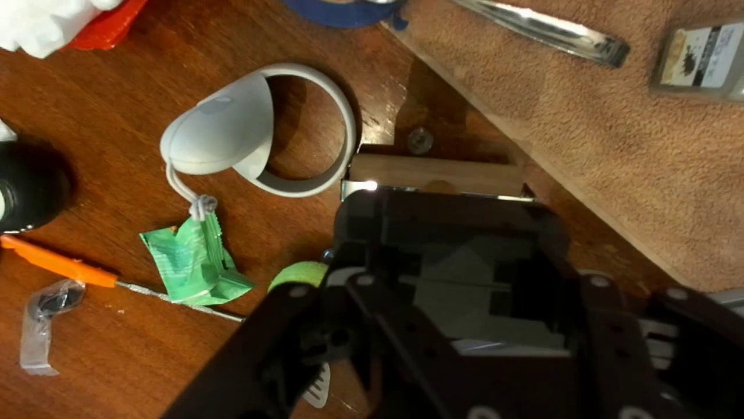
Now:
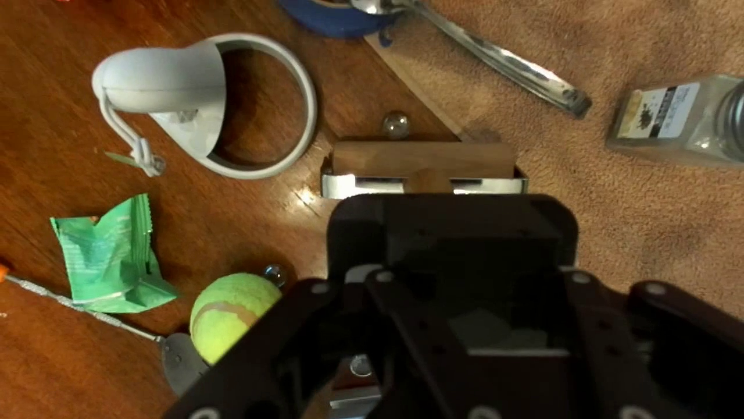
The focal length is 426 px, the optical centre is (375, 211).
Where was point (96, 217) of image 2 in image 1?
[175, 228]
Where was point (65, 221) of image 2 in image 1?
[151, 234]
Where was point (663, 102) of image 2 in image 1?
[707, 44]
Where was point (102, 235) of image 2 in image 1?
[182, 243]
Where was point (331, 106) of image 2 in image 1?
[362, 97]
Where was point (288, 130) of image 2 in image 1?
[323, 126]
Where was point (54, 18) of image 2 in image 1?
[104, 58]
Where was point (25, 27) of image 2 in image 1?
[83, 70]
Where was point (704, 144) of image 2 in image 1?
out of view
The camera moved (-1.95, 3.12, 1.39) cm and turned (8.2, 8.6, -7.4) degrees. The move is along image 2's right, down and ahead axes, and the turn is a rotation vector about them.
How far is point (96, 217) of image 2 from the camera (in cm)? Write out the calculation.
In image 1: (175, 228)
Lens distortion: small
Corrected for the turn = (175, 228) rotated by (-8.2, -8.6, 7.4) degrees = (83, 261)
Shift in y = 261 − 217 = 44 px
Pixels from centre = 261 − 211 = 50 px
Depth = (focal length × move down − pixels from centre × move ahead) / shift = (426 × 3.12 − 50 × 1.39) / 44 = (1329.12 − 69.5) / 44 = 1259.62 / 44 = 28.6 cm
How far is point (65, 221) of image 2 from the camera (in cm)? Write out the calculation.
In image 1: (151, 234)
Lens distortion: small
Corrected for the turn = (151, 234) rotated by (-8.2, -8.6, 7.4) degrees = (52, 264)
Shift in y = 264 − 221 = 43 px
Pixels from centre = 264 − 211 = 53 px
Depth = (focal length × move down − pixels from centre × move ahead) / shift = (426 × 3.12 − 53 × 1.39) / 43 = (1329.12 − 73.67) / 43 = 1255.45 / 43 = 29.2 cm
